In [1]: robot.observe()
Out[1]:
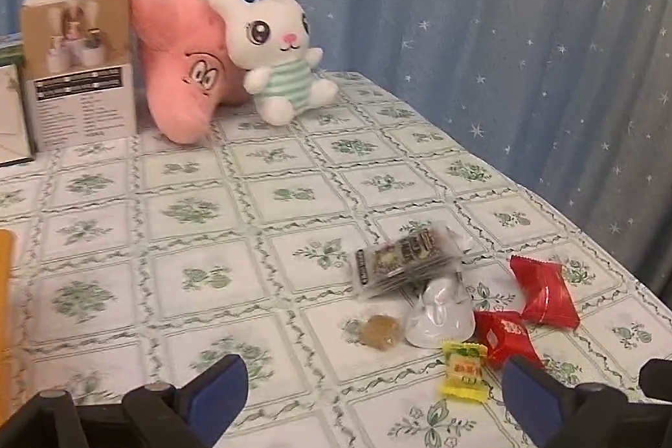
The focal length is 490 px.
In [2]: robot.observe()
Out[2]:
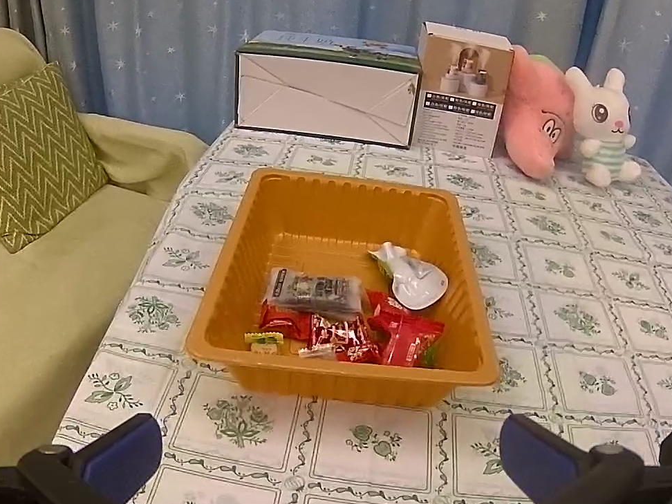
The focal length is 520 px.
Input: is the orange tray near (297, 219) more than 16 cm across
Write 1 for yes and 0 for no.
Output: 1
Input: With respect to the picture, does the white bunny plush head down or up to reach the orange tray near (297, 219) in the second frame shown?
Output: down
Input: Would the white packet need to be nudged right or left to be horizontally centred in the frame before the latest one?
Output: left
